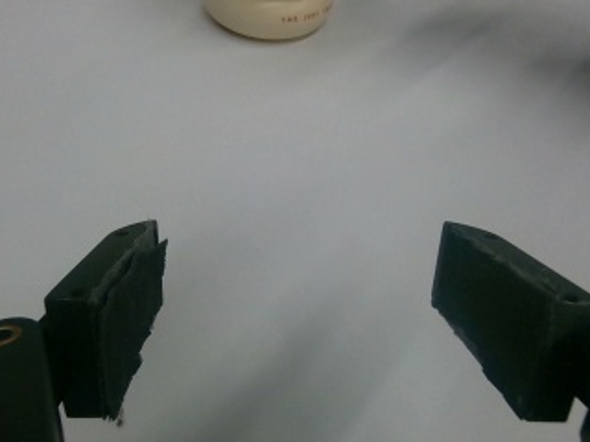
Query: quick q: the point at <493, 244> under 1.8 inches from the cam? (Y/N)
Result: N
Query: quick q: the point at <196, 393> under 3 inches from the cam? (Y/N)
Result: N
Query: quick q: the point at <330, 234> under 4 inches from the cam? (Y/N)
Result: N
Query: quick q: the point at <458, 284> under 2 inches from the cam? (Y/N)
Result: N
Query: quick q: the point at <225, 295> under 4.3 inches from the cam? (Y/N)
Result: N
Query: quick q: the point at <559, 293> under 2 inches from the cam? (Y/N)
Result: N
